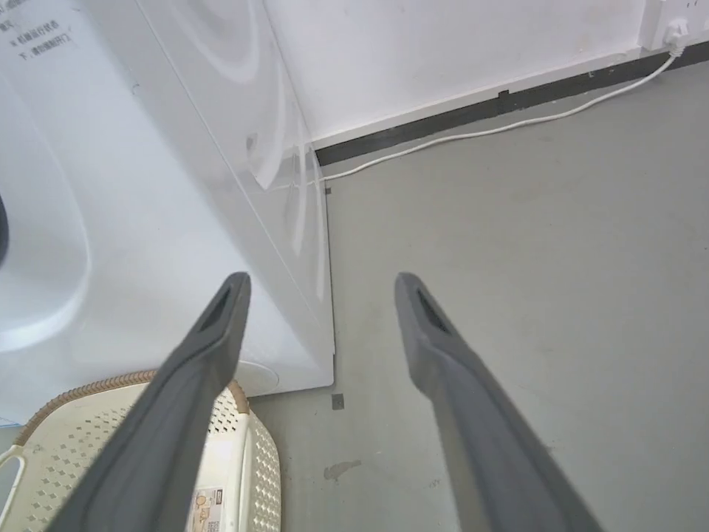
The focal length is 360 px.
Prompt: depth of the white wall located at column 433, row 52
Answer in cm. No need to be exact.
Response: 69 cm.

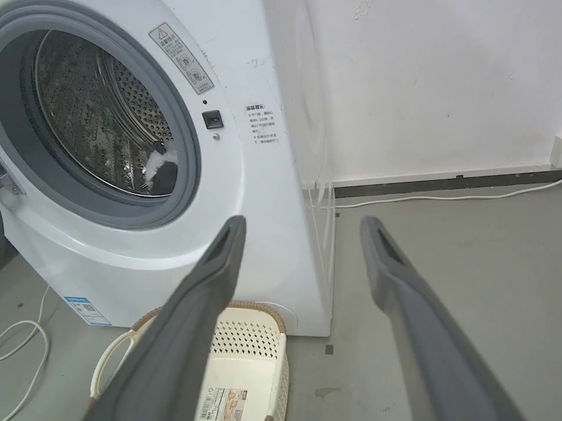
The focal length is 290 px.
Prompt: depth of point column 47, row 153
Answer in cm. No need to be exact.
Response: 54 cm.

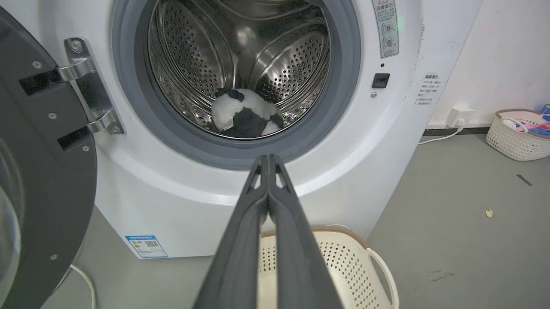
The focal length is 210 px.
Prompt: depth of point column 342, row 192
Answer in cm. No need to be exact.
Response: 44 cm.

